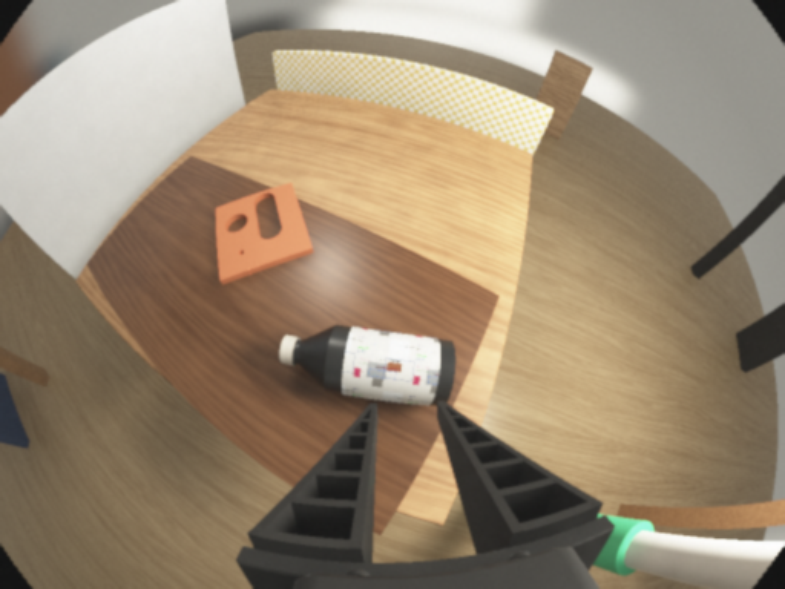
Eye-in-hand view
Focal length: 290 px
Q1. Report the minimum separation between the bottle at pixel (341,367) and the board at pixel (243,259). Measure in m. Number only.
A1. 0.12

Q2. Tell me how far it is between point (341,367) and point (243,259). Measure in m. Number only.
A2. 0.22

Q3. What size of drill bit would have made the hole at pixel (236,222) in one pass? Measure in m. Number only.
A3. 0.04

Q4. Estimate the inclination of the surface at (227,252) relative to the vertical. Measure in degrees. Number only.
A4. 90

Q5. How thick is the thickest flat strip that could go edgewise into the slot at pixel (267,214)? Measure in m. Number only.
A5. 0.04

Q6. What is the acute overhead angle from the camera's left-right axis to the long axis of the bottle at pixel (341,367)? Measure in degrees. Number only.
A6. 7

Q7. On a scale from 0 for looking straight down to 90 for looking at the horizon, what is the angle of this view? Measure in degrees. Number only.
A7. 28

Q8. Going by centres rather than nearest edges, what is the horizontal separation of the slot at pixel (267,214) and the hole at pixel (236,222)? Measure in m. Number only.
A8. 0.05

